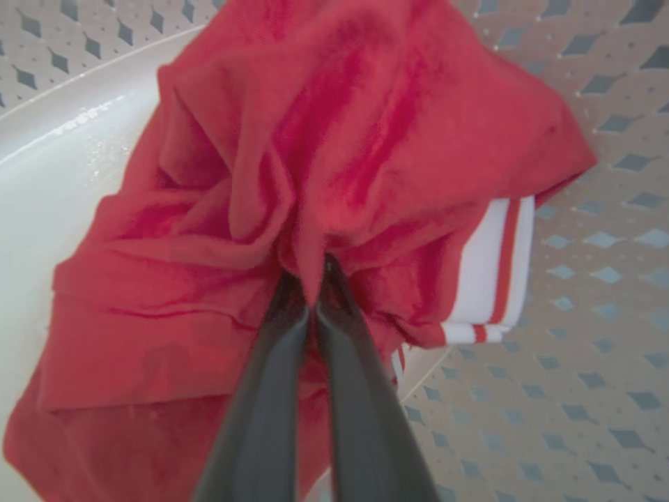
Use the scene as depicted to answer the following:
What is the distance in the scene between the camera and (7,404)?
13.4cm

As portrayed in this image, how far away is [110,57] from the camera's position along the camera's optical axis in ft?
0.389

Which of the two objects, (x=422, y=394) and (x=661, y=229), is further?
(x=422, y=394)

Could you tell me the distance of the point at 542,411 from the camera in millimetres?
119

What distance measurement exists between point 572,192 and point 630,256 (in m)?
0.026

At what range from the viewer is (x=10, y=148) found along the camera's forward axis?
121mm

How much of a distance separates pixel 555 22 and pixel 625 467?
0.412 ft

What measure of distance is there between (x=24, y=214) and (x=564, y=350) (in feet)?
0.710

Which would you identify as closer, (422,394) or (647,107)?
(647,107)

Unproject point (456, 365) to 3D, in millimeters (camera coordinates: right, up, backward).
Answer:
(55, -52, -156)

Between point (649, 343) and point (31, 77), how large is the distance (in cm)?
21.9

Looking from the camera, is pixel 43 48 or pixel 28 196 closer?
pixel 43 48

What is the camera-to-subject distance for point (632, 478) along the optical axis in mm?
92

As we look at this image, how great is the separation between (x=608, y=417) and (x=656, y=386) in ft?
0.052

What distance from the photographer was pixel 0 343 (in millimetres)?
133

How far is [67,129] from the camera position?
0.129 m

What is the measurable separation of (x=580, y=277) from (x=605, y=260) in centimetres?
1.1

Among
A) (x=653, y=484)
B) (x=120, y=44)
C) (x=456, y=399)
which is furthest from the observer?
(x=456, y=399)

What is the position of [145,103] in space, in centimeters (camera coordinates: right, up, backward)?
(-8.0, 6.3, -13.7)

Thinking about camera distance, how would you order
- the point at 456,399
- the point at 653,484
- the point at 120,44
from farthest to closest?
1. the point at 456,399
2. the point at 120,44
3. the point at 653,484

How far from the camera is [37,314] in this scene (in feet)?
0.448

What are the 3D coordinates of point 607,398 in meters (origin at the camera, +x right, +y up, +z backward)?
(0.085, -0.046, -0.107)

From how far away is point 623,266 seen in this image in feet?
0.361
